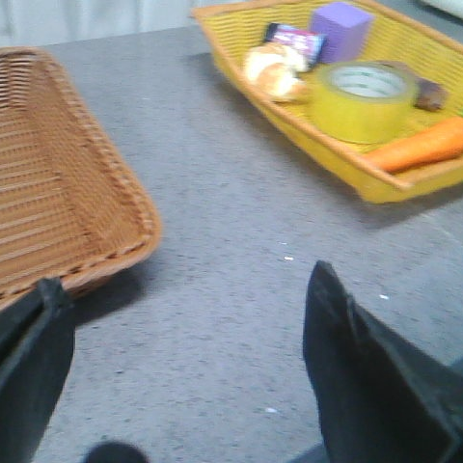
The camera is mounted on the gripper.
The way the croissant must go, vertically in the frame, to land at the brown wicker basket near x=13, y=192 is down.
The croissant is the target; the vertical direction the carrot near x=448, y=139 needs to travel in the image is up.
If the robot picked up the carrot, it would carry it to the brown wicker basket near x=13, y=192 by moving it to the left in the frame.
Carrying the tape to the croissant means a horizontal move to the left in the frame.
the on-screen vertical direction for getting the tape to the brown wicker basket near x=13, y=192 is down
